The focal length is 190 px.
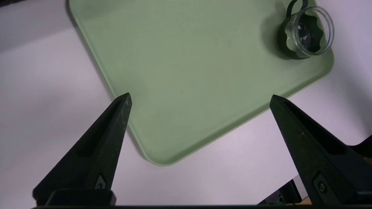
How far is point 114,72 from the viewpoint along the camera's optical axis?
256 mm

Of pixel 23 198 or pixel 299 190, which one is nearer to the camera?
pixel 23 198

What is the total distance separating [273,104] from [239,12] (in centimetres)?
24.6

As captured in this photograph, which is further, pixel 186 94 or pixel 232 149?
pixel 232 149

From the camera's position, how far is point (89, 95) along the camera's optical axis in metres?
0.248

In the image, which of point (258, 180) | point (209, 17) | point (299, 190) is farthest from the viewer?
point (299, 190)

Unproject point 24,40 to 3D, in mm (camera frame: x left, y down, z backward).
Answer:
(199, -80, -229)

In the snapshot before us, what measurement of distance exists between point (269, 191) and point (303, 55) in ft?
0.770

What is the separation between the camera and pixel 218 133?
297 millimetres

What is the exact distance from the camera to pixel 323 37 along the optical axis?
30.4 centimetres

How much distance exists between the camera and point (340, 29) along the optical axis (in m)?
0.369

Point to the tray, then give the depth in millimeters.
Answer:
(186, 87), 283 millimeters

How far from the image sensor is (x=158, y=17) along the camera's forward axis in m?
0.272

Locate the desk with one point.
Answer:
(44, 101)

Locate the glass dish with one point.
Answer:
(308, 31)

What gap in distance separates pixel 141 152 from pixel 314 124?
224 mm

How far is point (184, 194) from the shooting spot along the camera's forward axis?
283mm

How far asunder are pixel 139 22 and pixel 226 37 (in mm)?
137

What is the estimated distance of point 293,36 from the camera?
0.919 ft

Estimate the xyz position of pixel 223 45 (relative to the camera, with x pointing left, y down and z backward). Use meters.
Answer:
(-0.060, -0.096, -0.300)
